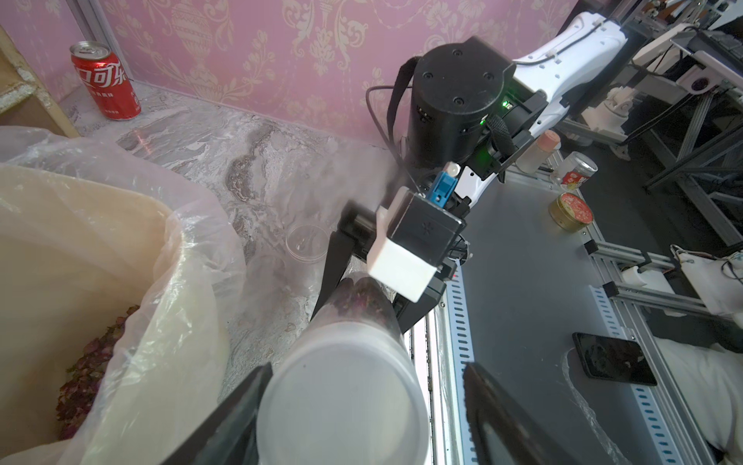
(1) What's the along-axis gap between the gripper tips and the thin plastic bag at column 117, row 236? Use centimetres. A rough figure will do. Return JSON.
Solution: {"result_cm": 11}
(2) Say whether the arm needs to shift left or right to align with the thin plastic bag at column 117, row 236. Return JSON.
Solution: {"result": "left"}
